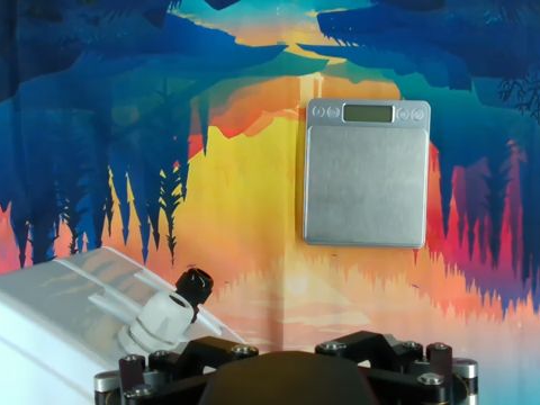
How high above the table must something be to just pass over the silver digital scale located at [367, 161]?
1.6 cm
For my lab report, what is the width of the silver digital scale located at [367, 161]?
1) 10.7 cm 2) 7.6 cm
1) 10.7 cm
